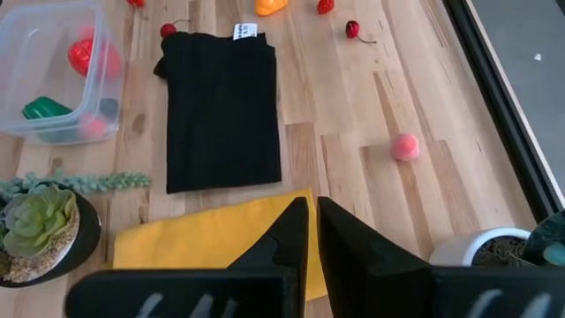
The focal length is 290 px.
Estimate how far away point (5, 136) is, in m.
0.382
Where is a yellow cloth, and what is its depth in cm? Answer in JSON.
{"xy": [212, 238], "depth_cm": 32.2}
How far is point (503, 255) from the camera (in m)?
0.247
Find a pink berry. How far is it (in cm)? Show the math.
Position in the image: (405, 147)
Edges: (405, 133), (405, 161)
Size in the image = 161 - 133 = 28 px
True size ≈ 3.3 cm
Depth = focal length * true size / size in the image = 290 * 3.3 / 28 = 34.2 cm
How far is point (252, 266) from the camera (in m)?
0.059
